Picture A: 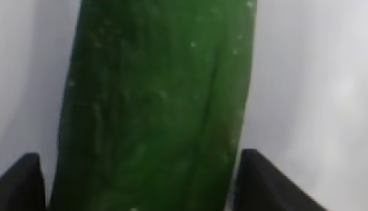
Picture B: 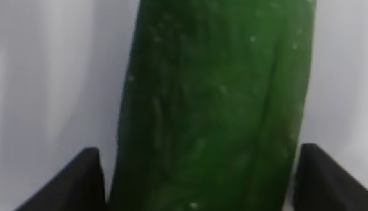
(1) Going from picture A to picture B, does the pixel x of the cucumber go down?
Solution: no
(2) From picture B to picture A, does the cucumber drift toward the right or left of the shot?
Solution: left
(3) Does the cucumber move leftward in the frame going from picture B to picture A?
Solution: yes
